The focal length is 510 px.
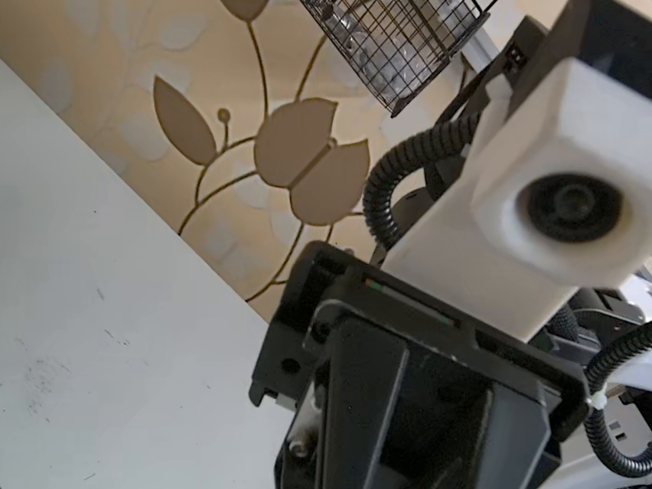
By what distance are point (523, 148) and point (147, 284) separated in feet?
1.774

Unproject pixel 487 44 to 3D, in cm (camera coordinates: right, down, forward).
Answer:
(17.9, -19.9, 58.2)

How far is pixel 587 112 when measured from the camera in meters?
0.091

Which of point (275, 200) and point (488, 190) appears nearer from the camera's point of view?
point (488, 190)

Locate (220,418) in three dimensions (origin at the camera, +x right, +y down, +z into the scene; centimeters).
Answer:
(-10.9, 17.4, 53.0)

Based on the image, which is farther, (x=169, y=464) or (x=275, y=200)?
(x=275, y=200)

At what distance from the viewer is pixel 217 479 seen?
0.479 m

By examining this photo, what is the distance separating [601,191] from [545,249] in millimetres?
16

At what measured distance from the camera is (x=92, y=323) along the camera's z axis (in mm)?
496

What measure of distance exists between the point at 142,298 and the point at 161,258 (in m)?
0.077

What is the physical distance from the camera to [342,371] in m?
0.127

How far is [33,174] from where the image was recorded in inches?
22.37

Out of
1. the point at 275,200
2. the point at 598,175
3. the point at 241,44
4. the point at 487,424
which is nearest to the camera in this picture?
the point at 598,175

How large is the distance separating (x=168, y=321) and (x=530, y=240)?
0.515 meters

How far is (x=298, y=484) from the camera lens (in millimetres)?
148

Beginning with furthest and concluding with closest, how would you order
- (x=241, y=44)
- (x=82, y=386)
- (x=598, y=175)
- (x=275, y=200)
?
(x=275, y=200) → (x=241, y=44) → (x=82, y=386) → (x=598, y=175)

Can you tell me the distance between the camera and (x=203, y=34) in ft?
2.201

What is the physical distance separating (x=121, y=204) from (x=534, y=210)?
60.1cm

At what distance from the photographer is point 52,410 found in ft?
1.354

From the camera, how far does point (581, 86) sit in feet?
0.303

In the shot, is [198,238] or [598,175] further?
[198,238]

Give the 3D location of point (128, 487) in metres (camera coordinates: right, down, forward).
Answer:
(-0.162, 0.189, 0.414)

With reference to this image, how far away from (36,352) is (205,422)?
164 mm
